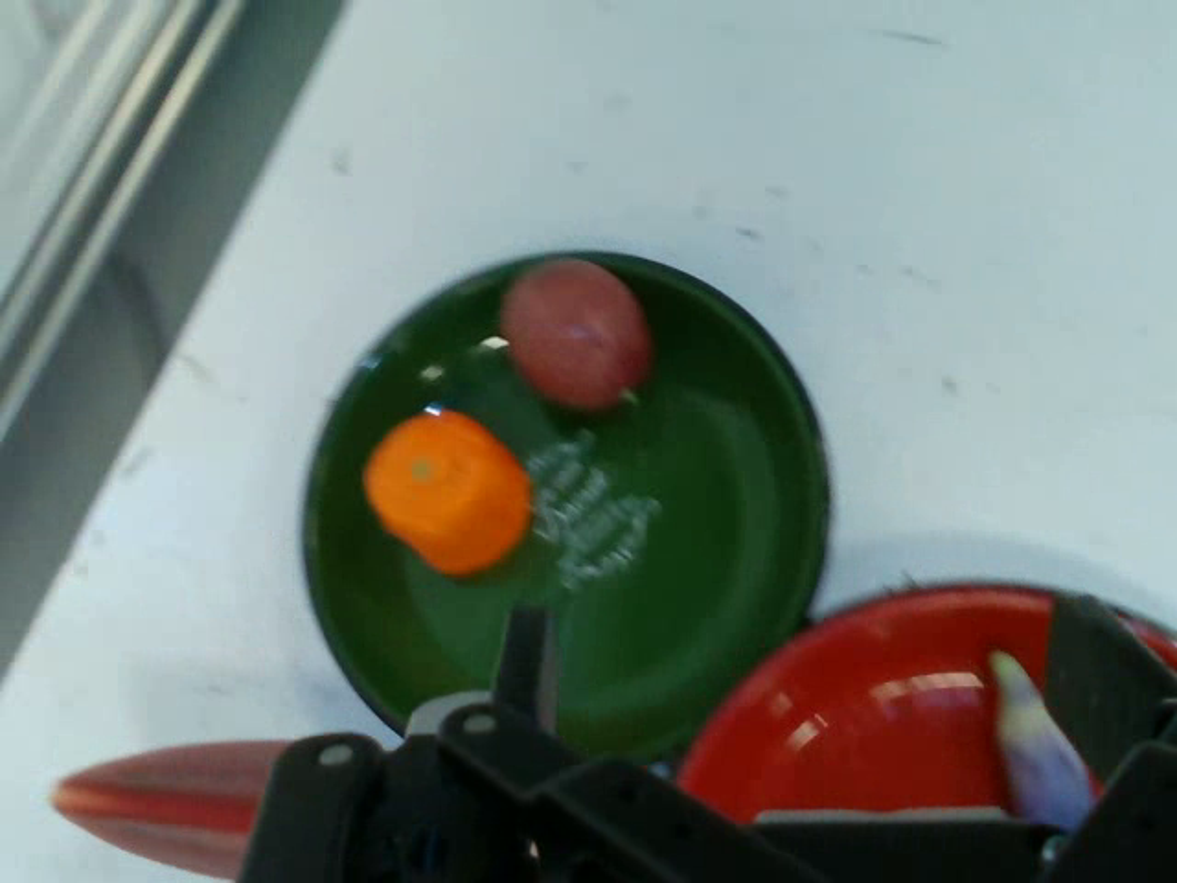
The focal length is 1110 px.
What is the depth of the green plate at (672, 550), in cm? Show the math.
True size ≈ 22.1 cm
Edge pixels: (313, 463), (825, 534)
Apparent size = √((825 − 313)² + (534 − 463)²) = 517 px
Distance from the camera = focal length × true size ÷ apparent size = 1110 × 22.1 ÷ 517 = 47.4 cm
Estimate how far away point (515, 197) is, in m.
0.546
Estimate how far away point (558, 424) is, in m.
0.493
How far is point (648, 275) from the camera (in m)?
0.474
